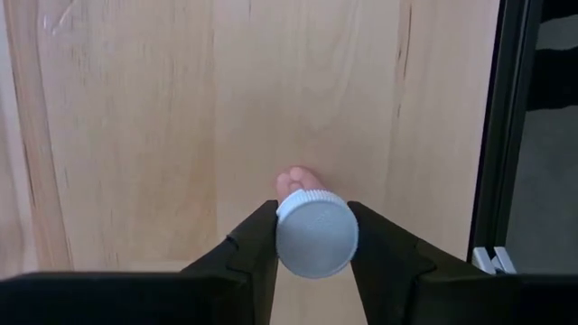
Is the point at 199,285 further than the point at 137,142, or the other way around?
the point at 137,142

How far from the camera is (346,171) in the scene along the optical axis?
152 millimetres

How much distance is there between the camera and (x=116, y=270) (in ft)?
0.484

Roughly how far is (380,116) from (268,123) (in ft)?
0.188

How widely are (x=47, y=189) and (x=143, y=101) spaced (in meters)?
0.062

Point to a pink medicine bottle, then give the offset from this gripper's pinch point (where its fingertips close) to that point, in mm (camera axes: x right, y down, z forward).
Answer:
(293, 181), offset (-9, -11, 35)

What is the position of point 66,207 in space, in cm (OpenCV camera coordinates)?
(-10.8, 2.0, 13.9)

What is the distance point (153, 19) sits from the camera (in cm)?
13.0

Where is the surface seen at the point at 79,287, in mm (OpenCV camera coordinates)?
(-25, 14, 34)

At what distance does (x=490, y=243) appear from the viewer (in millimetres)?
169

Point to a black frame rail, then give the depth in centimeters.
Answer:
(505, 126), 15.8 centimeters

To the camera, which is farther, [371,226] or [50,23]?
[50,23]

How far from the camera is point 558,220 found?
0.566 ft

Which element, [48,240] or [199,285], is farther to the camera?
[48,240]

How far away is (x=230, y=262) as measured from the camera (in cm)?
6.2

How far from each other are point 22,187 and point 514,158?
0.252 m

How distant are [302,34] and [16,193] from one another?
0.504 ft

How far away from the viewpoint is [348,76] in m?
0.144

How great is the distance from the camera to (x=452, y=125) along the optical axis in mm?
154
